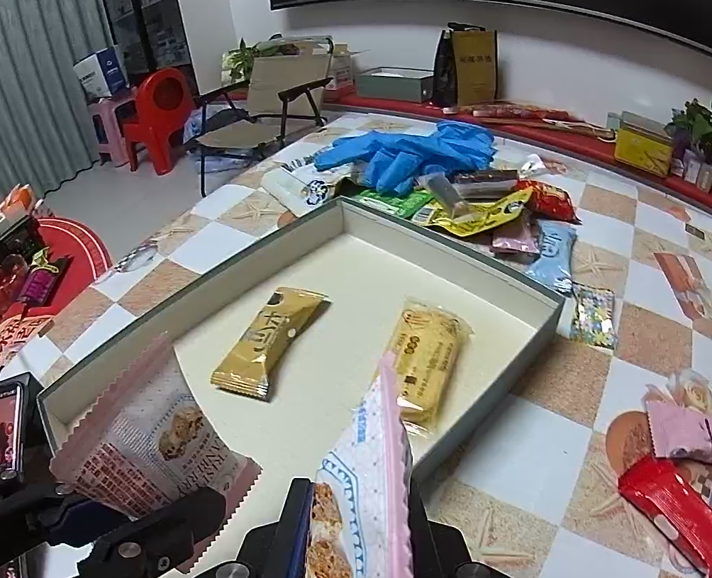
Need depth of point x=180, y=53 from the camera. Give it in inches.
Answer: 84.4 inches.
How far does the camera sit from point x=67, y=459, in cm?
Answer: 10.0 centimeters.
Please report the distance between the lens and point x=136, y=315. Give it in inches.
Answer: 13.2 inches.
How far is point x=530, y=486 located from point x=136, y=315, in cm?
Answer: 31.9 centimeters.
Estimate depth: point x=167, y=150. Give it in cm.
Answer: 205.1 centimeters.
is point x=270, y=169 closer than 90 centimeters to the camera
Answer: Yep.
